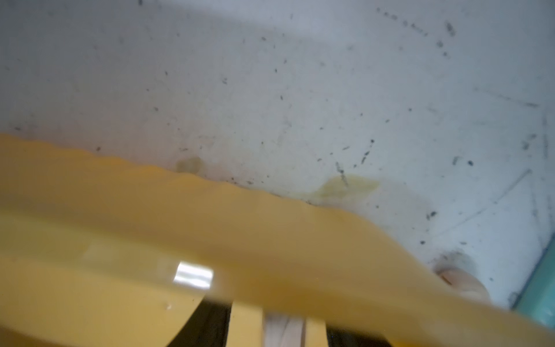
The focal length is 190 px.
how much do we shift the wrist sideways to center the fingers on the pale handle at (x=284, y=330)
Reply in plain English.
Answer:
In the left-right direction, the pale handle at (x=284, y=330) is displaced from the claw by 0.4 cm right.
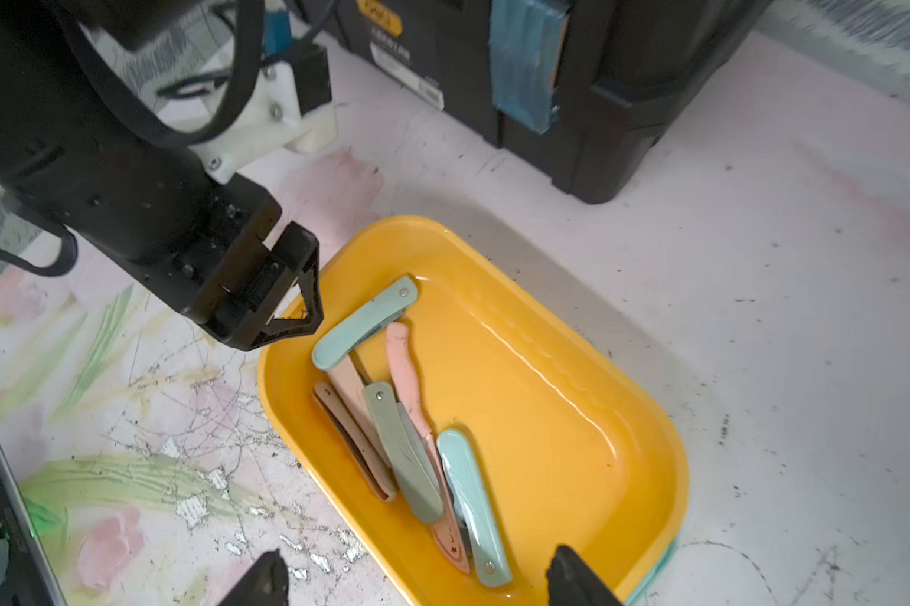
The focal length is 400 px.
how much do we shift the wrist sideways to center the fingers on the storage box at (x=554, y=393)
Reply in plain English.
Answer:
In the left-right direction, the storage box at (x=554, y=393) is displaced from the claw by 9.9 cm right.
